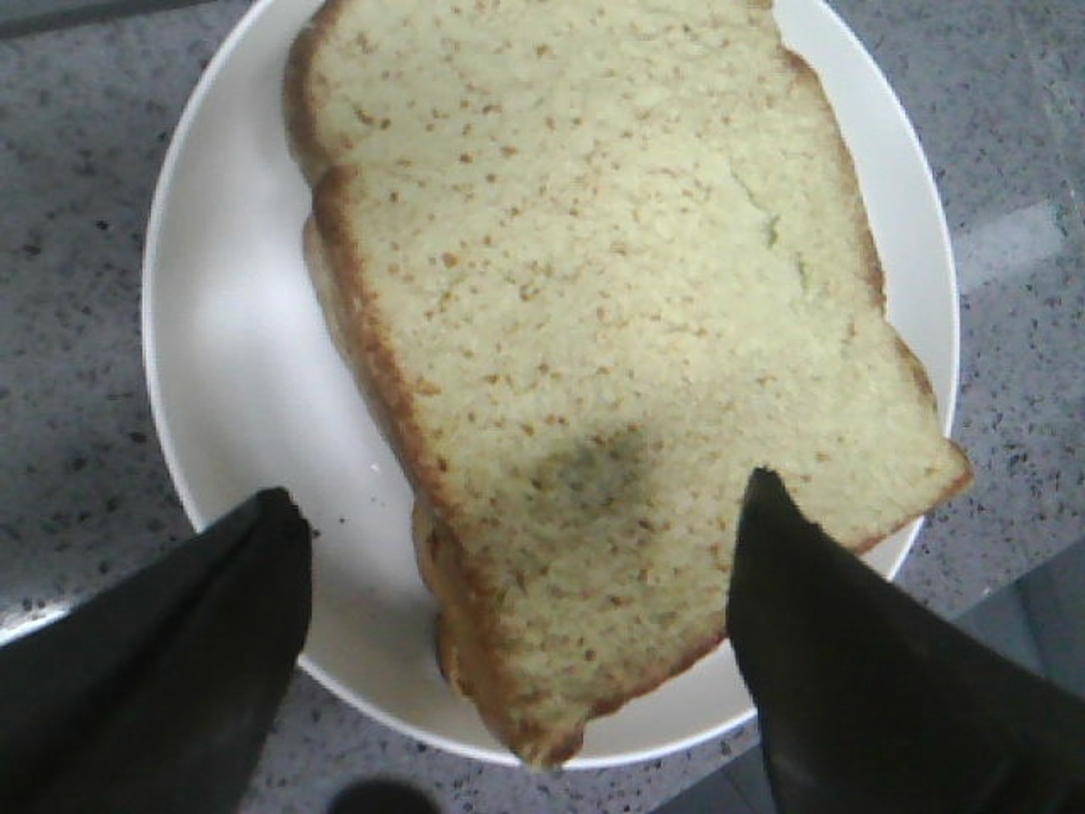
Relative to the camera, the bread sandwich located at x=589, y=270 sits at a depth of 0.155m.
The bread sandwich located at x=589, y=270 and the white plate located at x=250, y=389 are 0.071m apart.
